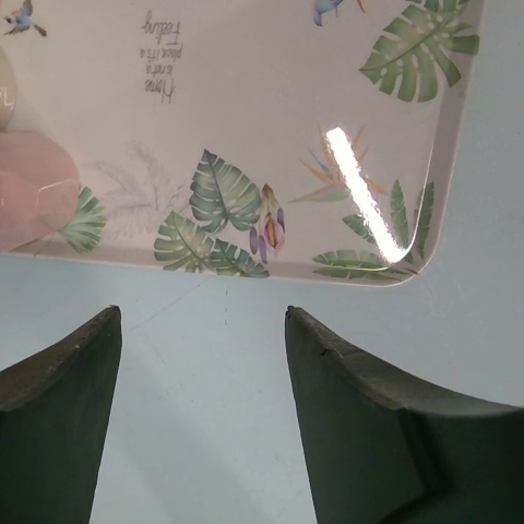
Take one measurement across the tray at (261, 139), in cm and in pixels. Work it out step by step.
True size ≈ 31.0 cm
Edges: (59, 142), (456, 142)
Size in the image = 456 − 59 = 397 px
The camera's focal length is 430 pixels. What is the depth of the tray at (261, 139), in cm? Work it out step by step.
Distance = focal length × true size ÷ size in the image = 430 × 31.0 ÷ 397 = 33.6 cm
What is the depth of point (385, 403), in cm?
6.8
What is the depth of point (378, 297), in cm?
36.9
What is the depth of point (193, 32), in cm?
31.6
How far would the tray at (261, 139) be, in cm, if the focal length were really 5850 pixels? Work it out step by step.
Distance = focal length × true size ÷ size in the image = 5850 × 31.0 ÷ 397 = 456.8 cm
